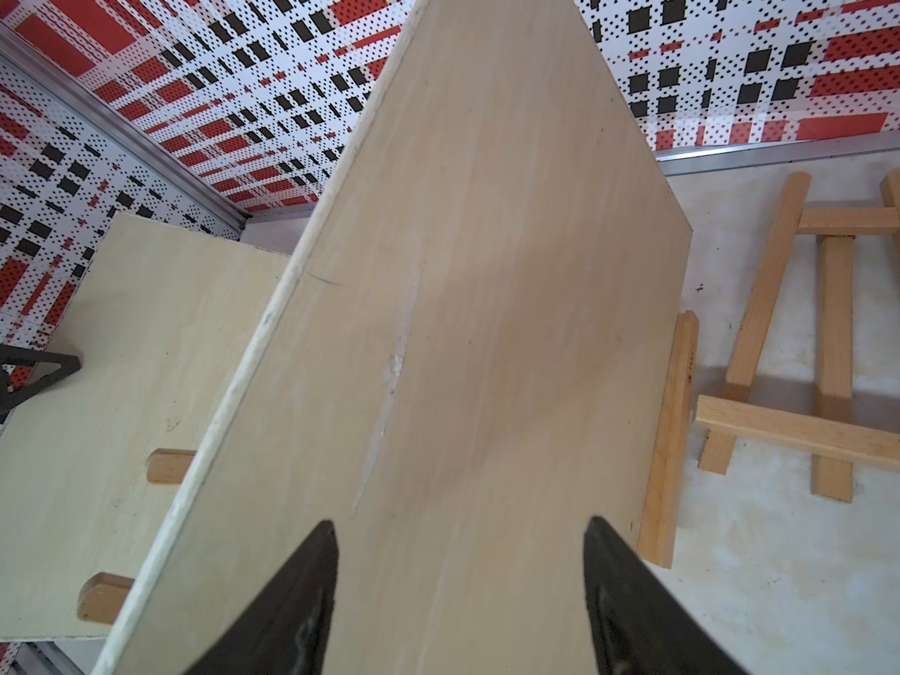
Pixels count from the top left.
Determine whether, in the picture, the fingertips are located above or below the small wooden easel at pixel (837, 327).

below

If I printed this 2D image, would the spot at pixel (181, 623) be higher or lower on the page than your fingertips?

lower

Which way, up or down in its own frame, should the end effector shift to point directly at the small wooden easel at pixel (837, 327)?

down

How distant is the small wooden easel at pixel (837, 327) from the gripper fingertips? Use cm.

39.6 centimeters

